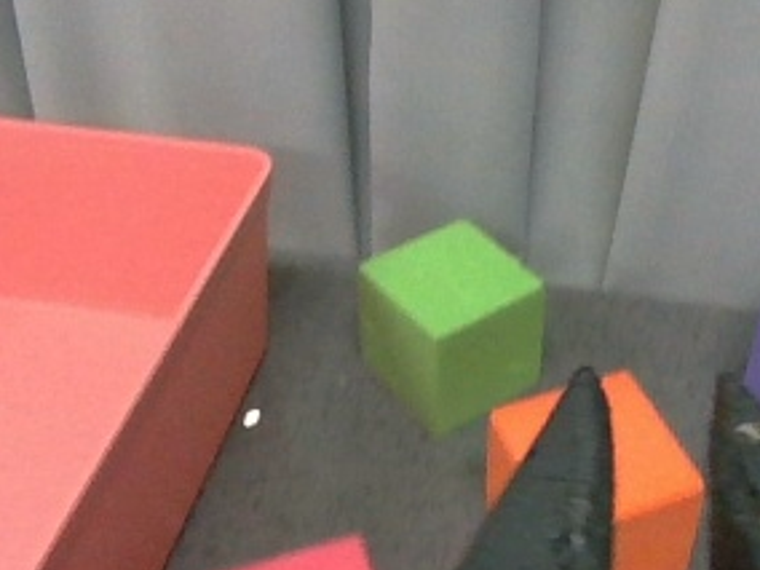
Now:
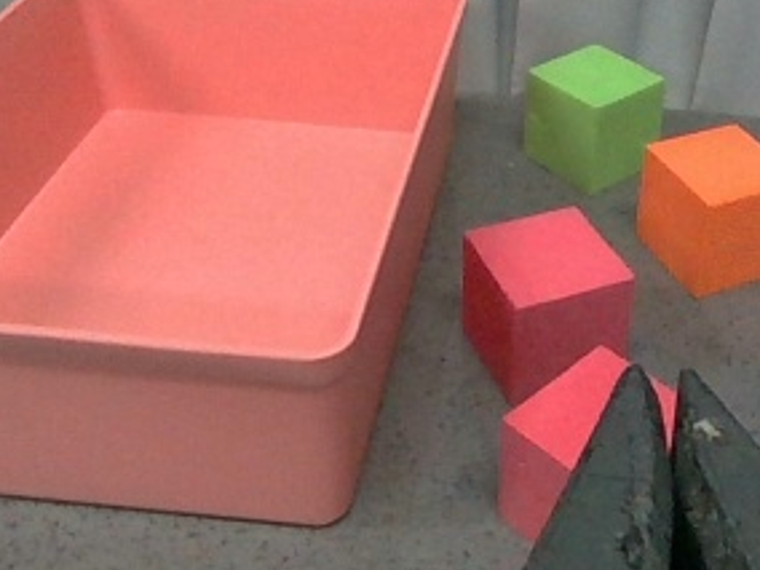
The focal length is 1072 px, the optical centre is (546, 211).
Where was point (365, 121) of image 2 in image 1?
[156, 310]
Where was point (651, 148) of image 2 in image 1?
[498, 414]
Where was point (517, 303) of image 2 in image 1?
out of view
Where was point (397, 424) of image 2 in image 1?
out of view
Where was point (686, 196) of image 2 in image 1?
hidden
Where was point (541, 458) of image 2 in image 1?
out of view
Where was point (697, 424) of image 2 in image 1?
on the gripper
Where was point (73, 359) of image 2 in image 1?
out of view
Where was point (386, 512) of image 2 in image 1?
out of view
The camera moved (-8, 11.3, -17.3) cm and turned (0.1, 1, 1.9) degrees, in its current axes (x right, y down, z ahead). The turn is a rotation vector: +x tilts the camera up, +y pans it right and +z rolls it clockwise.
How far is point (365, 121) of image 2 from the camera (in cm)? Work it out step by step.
In image 1: (156, 310)
Lens distortion: small
Without the rotation = (156, 310) rotated by (-0.1, -1, -1.9) degrees = (138, 326)
Shift in x = 138 - 365 = -227 px
Pixels from centre = 138 - 546 = -408 px
Depth = (focal length * move right - pixels from centre * move ahead) / shift = (1072 * (-8) - (-408) * (-17.3)) / (-227) = (-8576 - 7058.4) / (-227) = -15634.4 / (-227) = 68.9 cm
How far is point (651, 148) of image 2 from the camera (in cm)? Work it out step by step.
In image 1: (498, 414)
Lens distortion: small
Without the rotation = (498, 414) rotated by (-0.1, -1, -1.9) degrees = (486, 418)
Shift in y = 418 - 148 = 270 px
Pixels from centre = 418 - 211 = 207 px
Depth = (focal length * move down - pixels from centre * move ahead) / shift = (1072 * 11.3 - 207 * (-17.3)) / 270 = (12113.6 - (-3581.1)) / 270 = 15694.7 / 270 = 58.1 cm
